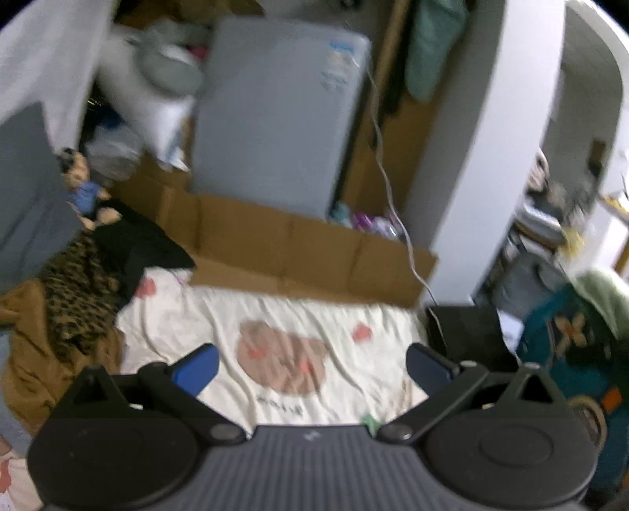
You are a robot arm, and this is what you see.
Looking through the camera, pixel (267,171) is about 80.2 cm away.
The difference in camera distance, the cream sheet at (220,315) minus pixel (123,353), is 19.6 cm.
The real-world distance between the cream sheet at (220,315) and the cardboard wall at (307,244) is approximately 32.6 cm.
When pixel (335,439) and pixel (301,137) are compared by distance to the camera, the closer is pixel (335,439).
